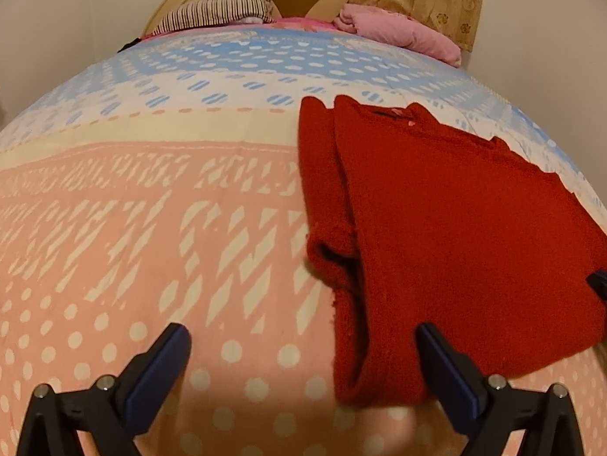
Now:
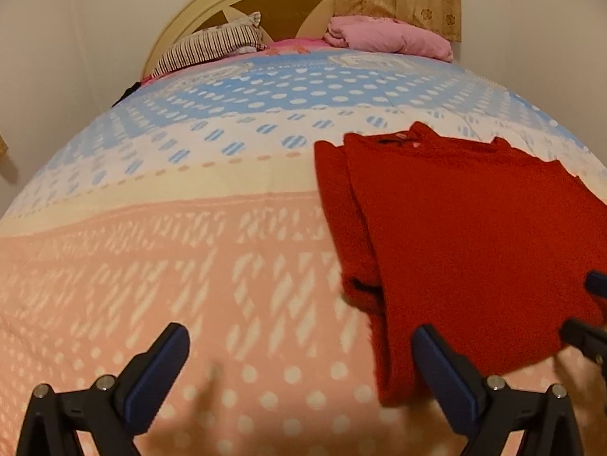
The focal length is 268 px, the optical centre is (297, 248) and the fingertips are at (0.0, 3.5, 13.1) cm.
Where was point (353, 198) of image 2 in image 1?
[335, 158]
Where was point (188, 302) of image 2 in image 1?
[128, 248]
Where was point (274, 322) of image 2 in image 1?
[219, 283]
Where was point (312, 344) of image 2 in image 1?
[260, 318]
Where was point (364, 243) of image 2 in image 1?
[341, 206]
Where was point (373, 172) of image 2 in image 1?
[361, 136]
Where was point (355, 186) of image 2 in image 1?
[340, 147]
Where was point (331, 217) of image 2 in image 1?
[306, 174]
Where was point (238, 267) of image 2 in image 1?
[190, 215]
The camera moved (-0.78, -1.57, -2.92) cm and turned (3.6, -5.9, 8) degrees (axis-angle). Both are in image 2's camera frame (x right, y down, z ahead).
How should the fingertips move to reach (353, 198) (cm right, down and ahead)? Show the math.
Same point in image 1: (335, 158)
Lens distortion: too large to triangulate
Depth: about 19.9 cm
Right of the camera: about 4.3 cm
Down from the camera: about -3.8 cm
From the fingertips = (right, down, depth) - fingertips = (4.3, -3.8, 19.9) - (0.0, 3.5, 13.1) = (4.3, -7.3, 6.8) cm
Between the fingers? no
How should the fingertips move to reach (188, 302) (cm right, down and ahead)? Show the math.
Same point in image 1: (128, 248)
Lens distortion: too large to triangulate
Depth: about 17.0 cm
Right of the camera: about -7.4 cm
Down from the camera: about 3.7 cm
From the fingertips = (right, down, depth) - fingertips = (-7.4, 3.7, 17.0) - (0.0, 3.5, 13.1) = (-7.4, 0.2, 3.9) cm
Between the fingers? no
